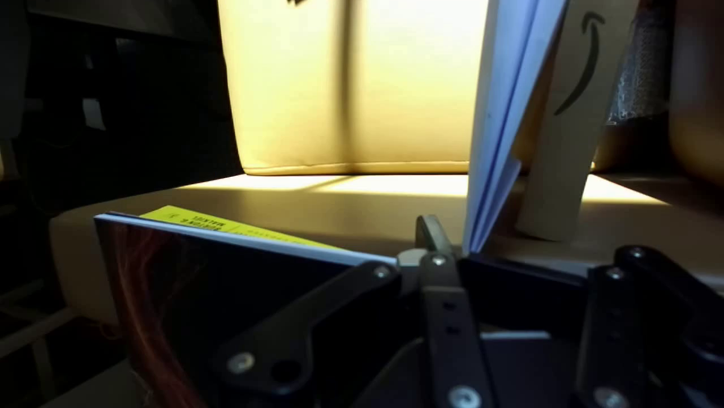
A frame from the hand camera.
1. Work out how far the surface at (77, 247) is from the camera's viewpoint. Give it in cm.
around 36.9 centimetres
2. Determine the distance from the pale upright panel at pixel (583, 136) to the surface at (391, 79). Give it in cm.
around 27.5 centimetres
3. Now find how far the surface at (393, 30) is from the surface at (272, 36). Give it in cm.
around 15.4 centimetres
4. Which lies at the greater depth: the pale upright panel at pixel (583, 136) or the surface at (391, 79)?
the surface at (391, 79)
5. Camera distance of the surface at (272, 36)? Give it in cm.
around 48.6 centimetres
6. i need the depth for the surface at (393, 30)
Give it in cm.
around 42.1 centimetres
